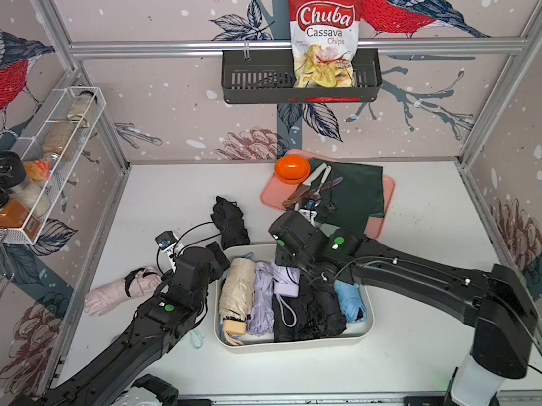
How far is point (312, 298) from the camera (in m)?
0.861
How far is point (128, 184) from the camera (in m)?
1.176
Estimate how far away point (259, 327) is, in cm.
81.8
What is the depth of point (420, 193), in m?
1.140
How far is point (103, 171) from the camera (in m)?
1.174
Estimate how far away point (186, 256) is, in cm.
64.5
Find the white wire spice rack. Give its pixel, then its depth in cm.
(51, 152), 76.2 cm
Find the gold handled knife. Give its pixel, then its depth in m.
(302, 188), 1.156 m
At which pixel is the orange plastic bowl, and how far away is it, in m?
(290, 169), 1.143 m
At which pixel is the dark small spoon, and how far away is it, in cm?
(330, 208), 108.0 cm
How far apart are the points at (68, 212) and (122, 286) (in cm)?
26.9
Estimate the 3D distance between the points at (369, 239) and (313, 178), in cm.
60.1
